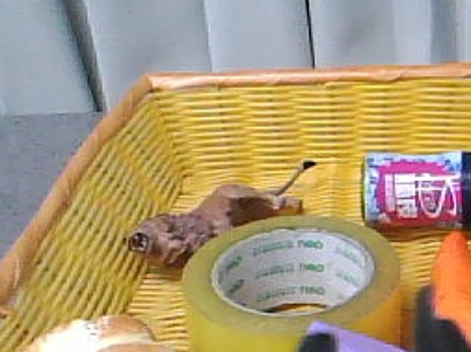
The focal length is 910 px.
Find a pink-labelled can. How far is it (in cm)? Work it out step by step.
Pixel: (410, 189)
Opposite edges: (428, 155), (428, 226)
Apparent size = 226 - 155 = 71 px
Actual size: about 4.3 cm
Distance = focal length * actual size / apparent size = 910 * 4.3 / 71 = 55.1 cm
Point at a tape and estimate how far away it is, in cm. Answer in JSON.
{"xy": [285, 272], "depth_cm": 50.9}
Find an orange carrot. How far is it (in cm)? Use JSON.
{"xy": [458, 297], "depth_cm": 45.9}
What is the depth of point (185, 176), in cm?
64.2
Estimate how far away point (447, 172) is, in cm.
54.6
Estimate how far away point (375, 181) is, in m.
0.550
